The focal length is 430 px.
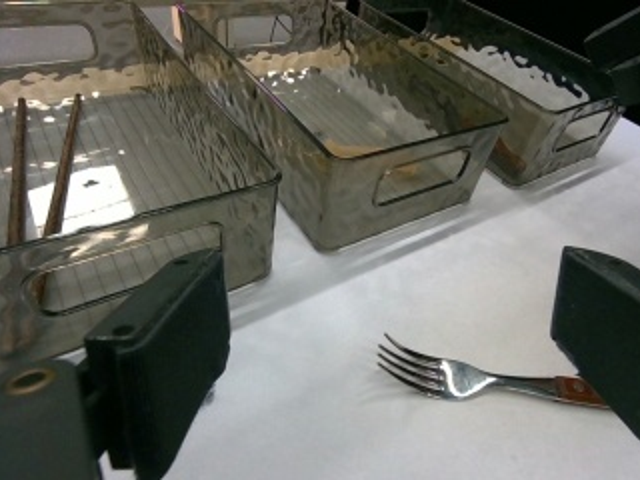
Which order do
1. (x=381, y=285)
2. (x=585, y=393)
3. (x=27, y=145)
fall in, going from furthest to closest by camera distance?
(x=27, y=145) > (x=381, y=285) > (x=585, y=393)

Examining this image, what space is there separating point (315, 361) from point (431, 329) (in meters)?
0.07

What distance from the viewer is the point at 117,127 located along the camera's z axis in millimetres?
365

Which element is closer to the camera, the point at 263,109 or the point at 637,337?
the point at 637,337

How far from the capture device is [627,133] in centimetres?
49.1

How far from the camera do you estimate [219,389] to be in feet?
0.71

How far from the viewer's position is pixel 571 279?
8.3 centimetres

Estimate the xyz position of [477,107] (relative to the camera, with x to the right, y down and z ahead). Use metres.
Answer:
(0.119, -0.101, 0.319)

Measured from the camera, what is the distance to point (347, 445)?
20.3 centimetres

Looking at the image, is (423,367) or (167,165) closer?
(423,367)

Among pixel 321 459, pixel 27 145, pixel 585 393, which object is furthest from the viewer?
pixel 27 145

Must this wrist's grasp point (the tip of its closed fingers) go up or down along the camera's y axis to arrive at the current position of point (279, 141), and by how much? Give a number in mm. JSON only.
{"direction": "up", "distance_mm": 72}

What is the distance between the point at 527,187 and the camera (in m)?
0.38

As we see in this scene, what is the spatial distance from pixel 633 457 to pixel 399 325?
13.8 cm

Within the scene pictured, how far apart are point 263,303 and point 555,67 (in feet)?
1.34

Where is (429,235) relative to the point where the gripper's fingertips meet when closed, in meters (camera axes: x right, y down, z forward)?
(0.061, -0.010, 0.204)

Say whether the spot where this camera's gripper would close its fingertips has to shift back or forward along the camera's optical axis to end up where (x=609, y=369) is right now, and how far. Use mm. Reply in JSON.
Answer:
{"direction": "back", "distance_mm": 37}

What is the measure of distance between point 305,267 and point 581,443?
18.2 cm

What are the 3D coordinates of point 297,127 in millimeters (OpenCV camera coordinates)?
(-13, -67, 259)

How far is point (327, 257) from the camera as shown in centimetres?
28.9

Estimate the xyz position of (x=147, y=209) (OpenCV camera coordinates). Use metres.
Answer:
(-0.114, -0.021, 0.298)

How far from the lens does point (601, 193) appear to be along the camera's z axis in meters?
0.39

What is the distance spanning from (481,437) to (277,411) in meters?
0.10

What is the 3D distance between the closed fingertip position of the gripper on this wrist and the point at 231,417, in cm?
13.9

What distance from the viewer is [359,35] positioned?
412 millimetres

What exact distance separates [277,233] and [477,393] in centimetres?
16.1

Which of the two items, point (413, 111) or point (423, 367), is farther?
point (413, 111)
